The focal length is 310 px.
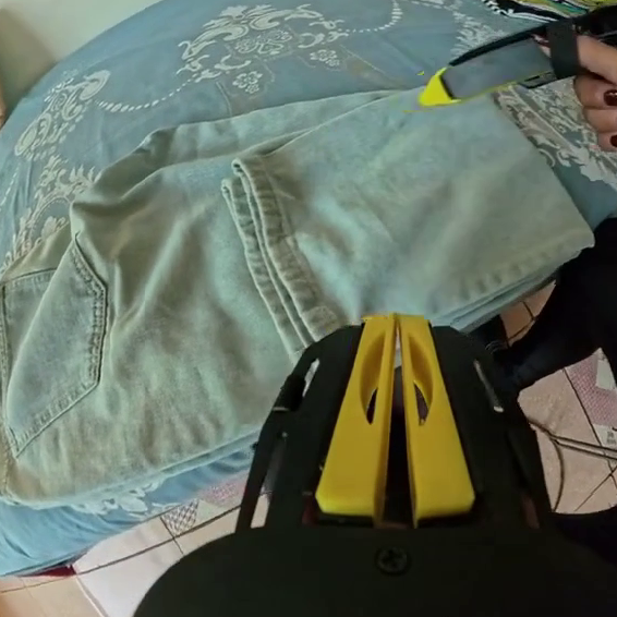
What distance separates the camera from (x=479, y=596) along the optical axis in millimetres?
32

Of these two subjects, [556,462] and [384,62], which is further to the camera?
[556,462]

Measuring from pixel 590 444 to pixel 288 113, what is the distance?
156.7 centimetres

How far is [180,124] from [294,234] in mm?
365

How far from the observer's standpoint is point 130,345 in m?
0.346

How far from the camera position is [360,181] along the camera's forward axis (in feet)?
1.241

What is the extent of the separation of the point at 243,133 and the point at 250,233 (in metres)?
0.203

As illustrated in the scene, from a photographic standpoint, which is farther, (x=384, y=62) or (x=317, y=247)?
(x=384, y=62)

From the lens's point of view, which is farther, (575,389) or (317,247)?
(575,389)

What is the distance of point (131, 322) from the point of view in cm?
35.5

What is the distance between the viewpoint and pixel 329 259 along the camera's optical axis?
0.352 m

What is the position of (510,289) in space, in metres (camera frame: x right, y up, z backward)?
(0.239, 0.027, -0.312)

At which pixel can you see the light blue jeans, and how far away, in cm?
(193, 276), 37.4 cm

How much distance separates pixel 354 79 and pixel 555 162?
39.9 cm

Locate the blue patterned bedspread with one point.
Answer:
[226, 31]

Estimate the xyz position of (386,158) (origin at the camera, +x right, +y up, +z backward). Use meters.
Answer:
(0.097, 0.207, -0.384)

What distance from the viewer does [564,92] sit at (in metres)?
0.446

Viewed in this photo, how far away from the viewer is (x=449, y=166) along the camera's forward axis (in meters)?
0.364

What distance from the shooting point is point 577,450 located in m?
0.858
